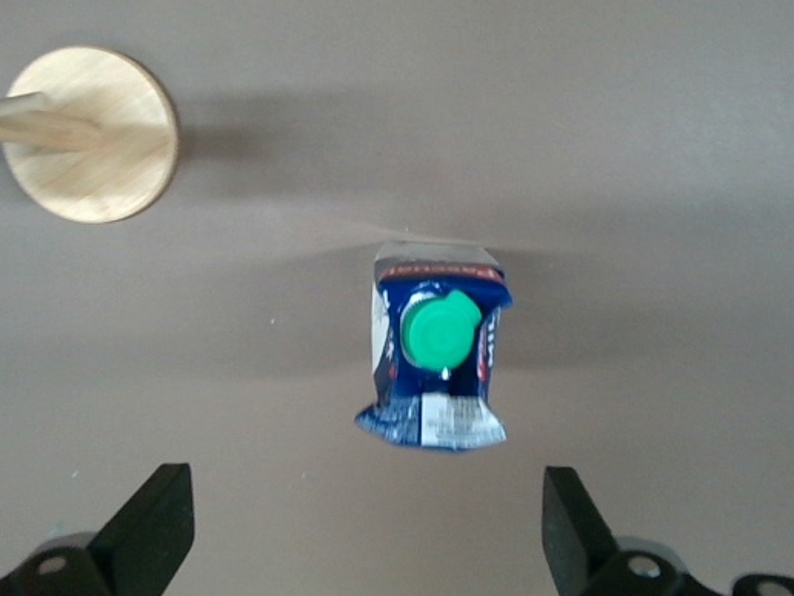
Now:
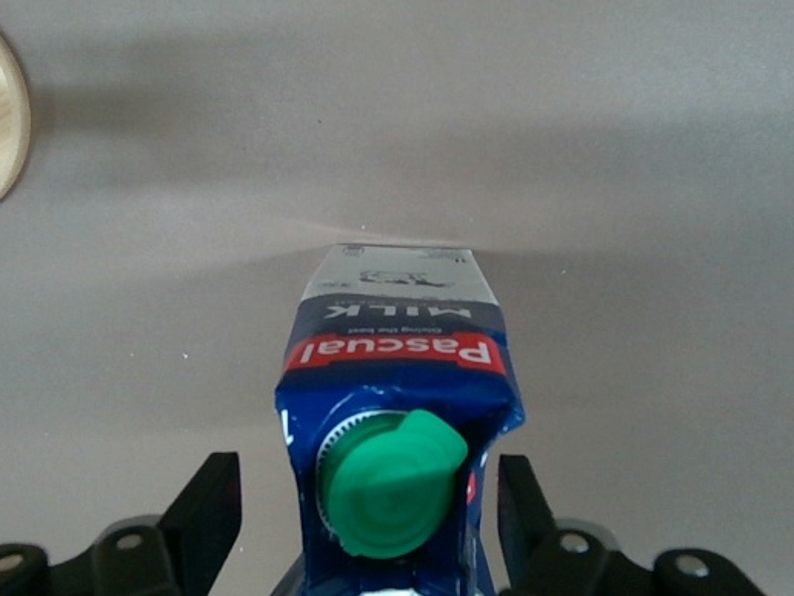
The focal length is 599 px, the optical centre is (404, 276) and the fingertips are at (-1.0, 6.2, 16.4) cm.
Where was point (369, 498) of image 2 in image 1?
[429, 336]
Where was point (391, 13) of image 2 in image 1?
[432, 81]
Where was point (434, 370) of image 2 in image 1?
[463, 277]
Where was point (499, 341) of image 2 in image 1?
[499, 273]
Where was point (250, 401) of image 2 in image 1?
[316, 357]
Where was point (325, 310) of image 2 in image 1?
[395, 261]
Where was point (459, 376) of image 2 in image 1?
[477, 281]
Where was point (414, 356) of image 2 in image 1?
[452, 273]
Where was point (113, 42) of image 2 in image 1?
[239, 97]
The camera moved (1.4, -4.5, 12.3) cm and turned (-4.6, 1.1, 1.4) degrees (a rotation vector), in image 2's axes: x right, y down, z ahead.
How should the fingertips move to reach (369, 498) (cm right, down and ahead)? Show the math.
In image 1: (429, 336)
Lens distortion: small
Without the rotation = (429, 336) rotated by (4.6, -1.1, -1.4) degrees = (418, 287)
Parallax in y = 287 − 498 = -211 px
Pixels from centre = 287 − 276 = 11 px
Depth = (focal length × move down − pixels from centre × move ahead) / parallax = (599 × (-4.5) − 11 × 12.3) / (-211) = (-2695.5 − 135.3) / (-211) = -2830.8 / (-211) = 13.4 cm
Right of the camera = (x − centre x) × depth / focal length = (369 − 404) × 13.4 / 599 = -0.8 cm
Down from the camera = (y − centre y) × depth / focal length = (498 − 276) × 13.4 / 599 = 5.0 cm
Offset = (right, down, depth) − fingertips = (-0.8, 5.0, 13.4) − (-1.0, 6.2, 16.4) = (0.2, -1.2, -3.0) cm
Would the fingertips close on that exact spot? maybe
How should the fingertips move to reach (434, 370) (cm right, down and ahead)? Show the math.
In image 1: (463, 277)
Lens distortion: small
Without the rotation = (463, 277) rotated by (4.6, -1.1, -1.4) degrees = (451, 228)
Parallax in y = 228 − 370 = -142 px
Pixels from centre = 228 − 276 = -48 px
Depth = (focal length × move down − pixels from centre × move ahead) / parallax = (599 × (-4.5) − (-48) × 12.3) / (-142) = (-2695.5 − (-590.4)) / (-142) = -2105.1 / (-142) = 14.8 cm
Right of the camera = (x − centre x) × depth / focal length = (434 − 404) × 14.8 / 599 = 0.7 cm
Down from the camera = (y − centre y) × depth / focal length = (370 − 276) × 14.8 / 599 = 2.3 cm
Offset = (right, down, depth) − fingertips = (0.7, 2.3, 14.8) − (-1.0, 6.2, 16.4) = (1.7, -3.9, -1.6) cm
Would the fingertips close on that exact spot? no
